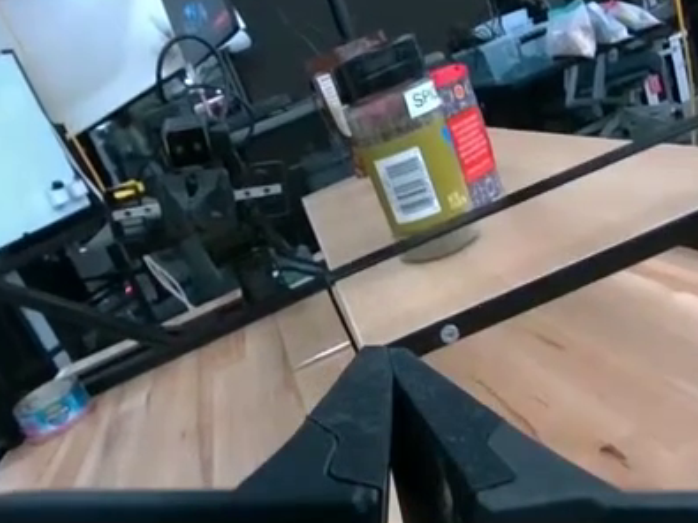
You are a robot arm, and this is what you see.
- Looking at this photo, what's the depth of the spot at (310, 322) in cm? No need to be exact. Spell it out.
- Sixty-nine centimetres.
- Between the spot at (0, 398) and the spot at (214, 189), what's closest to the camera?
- The spot at (214, 189).
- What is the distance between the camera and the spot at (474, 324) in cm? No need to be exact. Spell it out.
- Twenty-three centimetres.
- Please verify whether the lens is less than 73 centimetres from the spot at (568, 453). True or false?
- True.
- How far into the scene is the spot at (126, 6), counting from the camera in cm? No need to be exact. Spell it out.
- One hundred eighty-seven centimetres.
